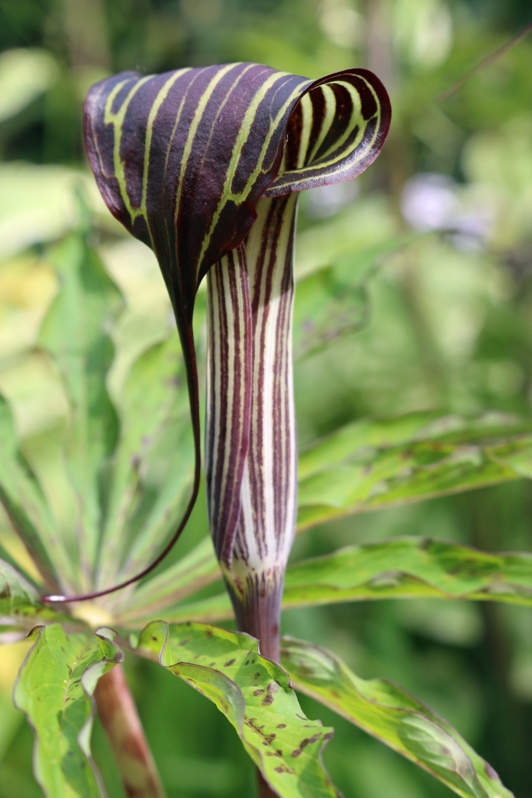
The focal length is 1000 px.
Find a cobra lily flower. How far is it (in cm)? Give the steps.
Pixel: (243, 242)
Opposite edges: (223, 67), (267, 654)
Span in pixels = sqrt((267 - 223)^2 + (654 - 67)^2) = 589 px
Physical span: about 12.2 cm
Depth = focal length * physical span / span in pixels = 1000 * 12.2 / 589 = 20.7 cm
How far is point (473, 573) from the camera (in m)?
0.269
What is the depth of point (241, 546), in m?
0.232
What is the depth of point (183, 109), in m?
0.196
